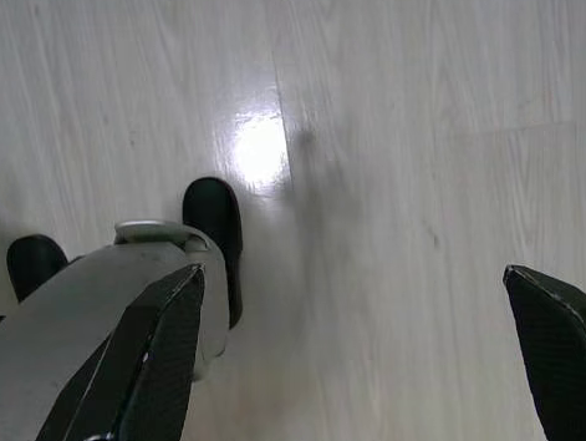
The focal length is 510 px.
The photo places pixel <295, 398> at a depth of 66.6 centimeters.
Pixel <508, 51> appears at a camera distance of 60.4 centimeters.
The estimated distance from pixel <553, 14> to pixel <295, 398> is 58.3 centimeters.
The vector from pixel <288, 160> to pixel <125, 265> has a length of 42.2 centimeters.
